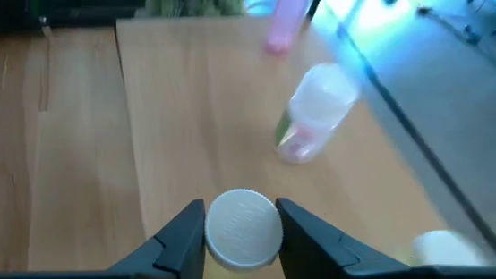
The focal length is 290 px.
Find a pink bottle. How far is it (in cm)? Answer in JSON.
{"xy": [284, 14], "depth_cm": 24.2}
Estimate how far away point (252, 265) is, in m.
0.09
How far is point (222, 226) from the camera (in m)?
0.09
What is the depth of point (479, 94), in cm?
172.8
